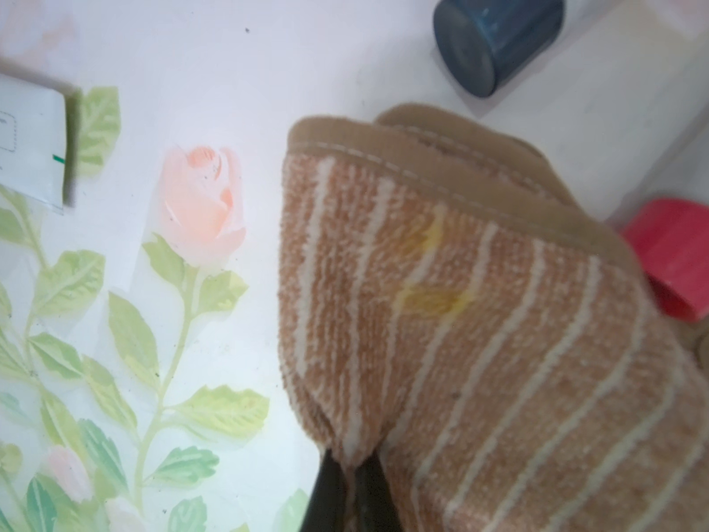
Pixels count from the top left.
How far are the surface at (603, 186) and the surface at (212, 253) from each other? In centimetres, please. 15.4
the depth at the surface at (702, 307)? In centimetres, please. 7.9
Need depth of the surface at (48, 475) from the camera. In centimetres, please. 18.9
